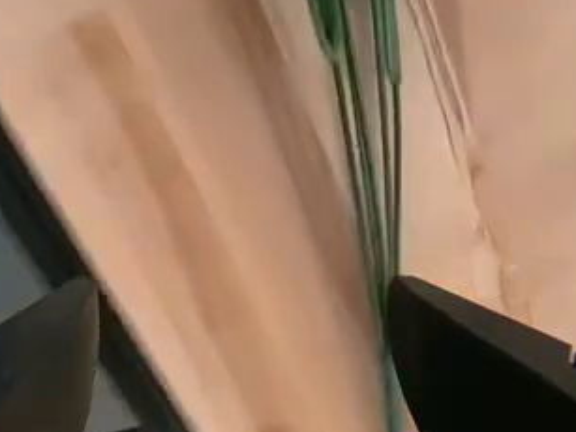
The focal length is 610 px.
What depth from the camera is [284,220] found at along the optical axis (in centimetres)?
20.9

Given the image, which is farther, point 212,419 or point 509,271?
point 212,419

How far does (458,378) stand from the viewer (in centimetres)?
8.8

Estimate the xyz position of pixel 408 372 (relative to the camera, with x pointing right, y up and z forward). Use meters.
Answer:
(0.019, -0.025, 0.103)

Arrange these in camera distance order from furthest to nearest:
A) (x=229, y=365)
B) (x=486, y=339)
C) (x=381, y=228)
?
(x=229, y=365) > (x=381, y=228) > (x=486, y=339)

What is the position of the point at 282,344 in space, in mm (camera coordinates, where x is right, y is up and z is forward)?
(-3, -48, 233)

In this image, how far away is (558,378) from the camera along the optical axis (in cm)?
7.4

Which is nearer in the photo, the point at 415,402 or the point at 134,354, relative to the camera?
the point at 415,402

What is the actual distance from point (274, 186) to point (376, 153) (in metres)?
0.034

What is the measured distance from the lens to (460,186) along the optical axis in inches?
8.01

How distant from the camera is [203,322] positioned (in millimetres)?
228

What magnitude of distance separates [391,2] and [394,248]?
8.0 centimetres

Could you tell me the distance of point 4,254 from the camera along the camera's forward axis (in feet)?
0.712

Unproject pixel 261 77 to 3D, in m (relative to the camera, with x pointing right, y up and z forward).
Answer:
(-0.008, 0.042, 0.186)

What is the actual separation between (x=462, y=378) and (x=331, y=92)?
118 millimetres

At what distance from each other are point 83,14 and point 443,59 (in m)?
0.108

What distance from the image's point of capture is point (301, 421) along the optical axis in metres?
0.250

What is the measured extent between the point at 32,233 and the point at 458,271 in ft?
0.493

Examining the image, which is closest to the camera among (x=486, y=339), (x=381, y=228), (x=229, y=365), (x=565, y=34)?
(x=486, y=339)

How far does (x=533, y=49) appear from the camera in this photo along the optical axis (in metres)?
0.184

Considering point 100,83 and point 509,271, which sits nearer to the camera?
point 100,83

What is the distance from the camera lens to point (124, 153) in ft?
0.650

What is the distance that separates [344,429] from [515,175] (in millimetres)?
119
